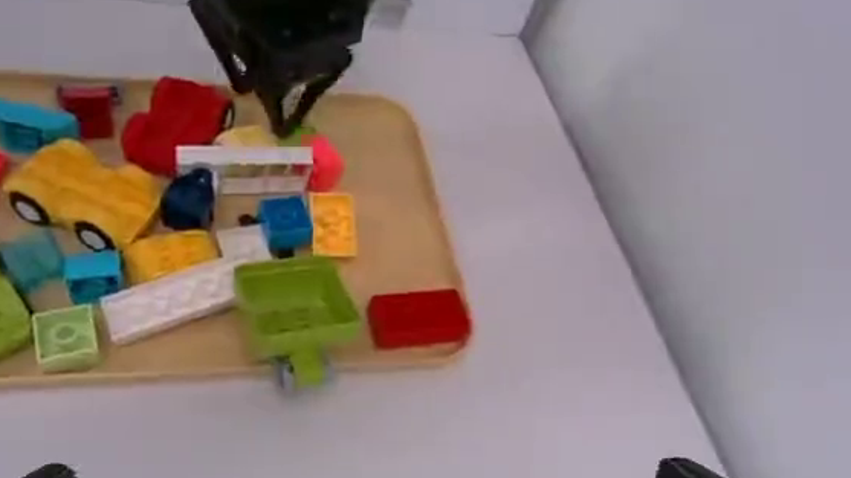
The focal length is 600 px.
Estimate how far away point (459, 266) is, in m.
0.458
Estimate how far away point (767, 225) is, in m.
0.415
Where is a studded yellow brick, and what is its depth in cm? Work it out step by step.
Pixel: (168, 255)
Opposite edges: (126, 265), (211, 237)
Size in pixels = √((211 − 126)² + (265 − 237)²) = 89 px
Physical size ≈ 5.8 cm
Distance from the camera = focal length × physical size / size in pixels = 600 × 5.8 / 89 = 39.1 cm
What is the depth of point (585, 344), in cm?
45.8
